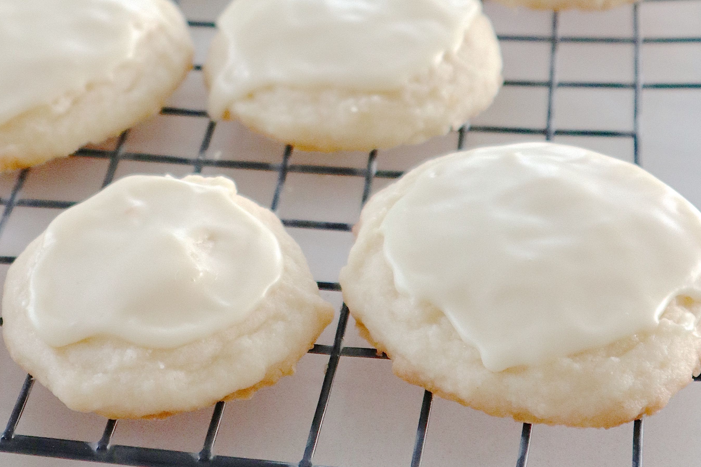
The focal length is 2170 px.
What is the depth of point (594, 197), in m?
0.436
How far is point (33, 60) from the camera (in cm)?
49.1
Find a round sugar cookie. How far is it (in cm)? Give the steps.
Position in the image: (161, 298)
Edge pixels: (4, 314), (314, 283)
Size in pixels = sqrt((314 - 4)^2 + (314 - 283)^2) = 312 px
Real size: about 6.2 cm
Depth = focal length * real size / size in pixels = 2170 * 6.2 / 312 = 43.1 cm
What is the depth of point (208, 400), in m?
0.423
